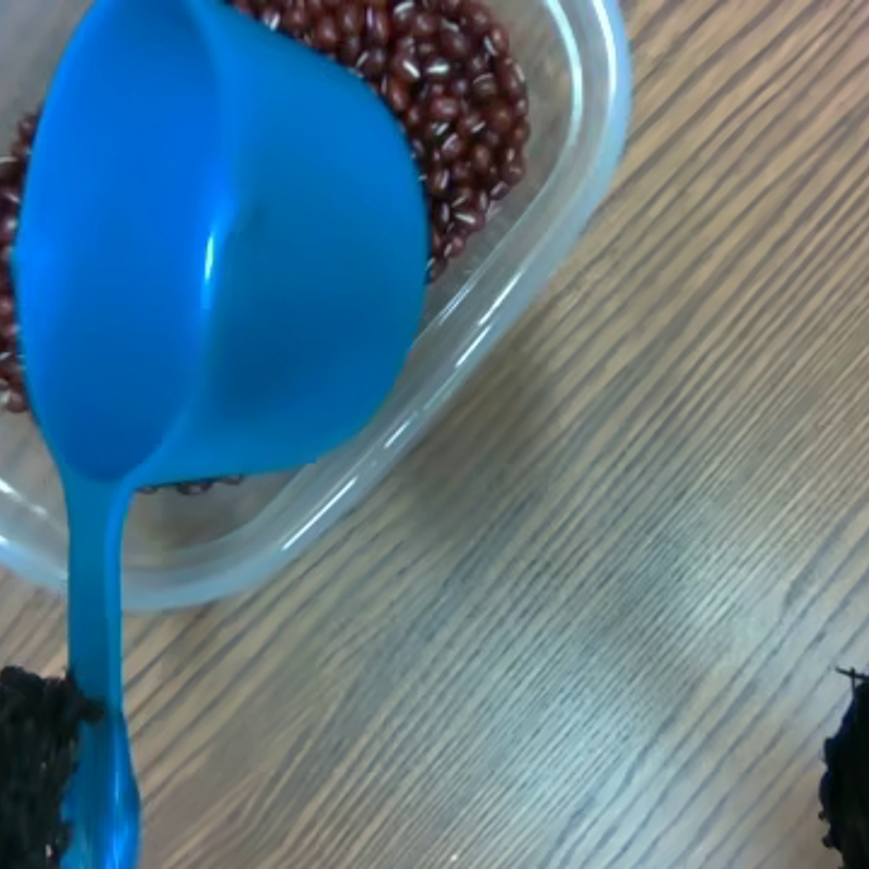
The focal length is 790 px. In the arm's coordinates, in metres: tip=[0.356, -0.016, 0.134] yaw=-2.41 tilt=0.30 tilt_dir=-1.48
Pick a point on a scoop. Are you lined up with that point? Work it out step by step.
Scoop: pixel (220, 245)
Spot straight below the gripper: (379, 461)
Offset right in the image ≈ -0.029 m
Offset up in the image ≈ 0.057 m
Image right, in the arm's axes = (cos(yaw), sin(yaw)) = (cos(-2.41), sin(-2.41)) = (-0.744, -0.668)
Image up, in the arm's axes = (-sin(yaw), cos(yaw)) = (0.668, -0.744)
Move = offset right · image right + offset up · image up = -0.029 · (-0.744, -0.668) + 0.057 · (0.668, -0.744) = (0.060, -0.023) m
Target = tip + move = (0.356, -0.016) + (0.060, -0.023) = (0.416, -0.039) m
Length of the move = √(0.060² + (-0.023)²) = 0.064 m
Lined up (within 0.02 m)? 0.064 ≥ 0.02, so no
